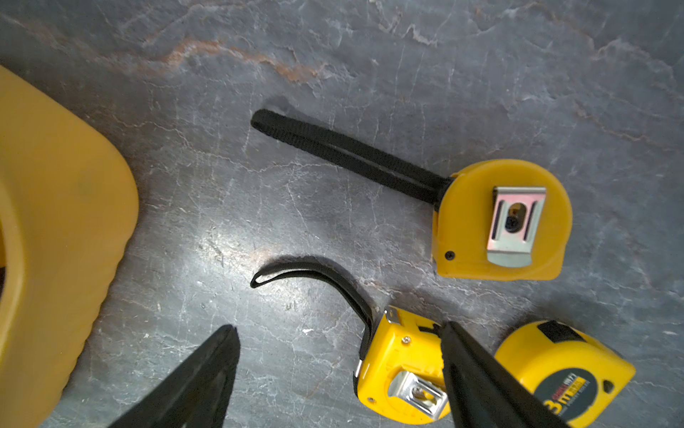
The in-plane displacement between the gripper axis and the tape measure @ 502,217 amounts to 7.3 cm to the right and 3.7 cm up.
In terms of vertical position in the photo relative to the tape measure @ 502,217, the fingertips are further down.
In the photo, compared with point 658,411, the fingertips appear higher.
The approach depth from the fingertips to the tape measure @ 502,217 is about 3.2 cm.
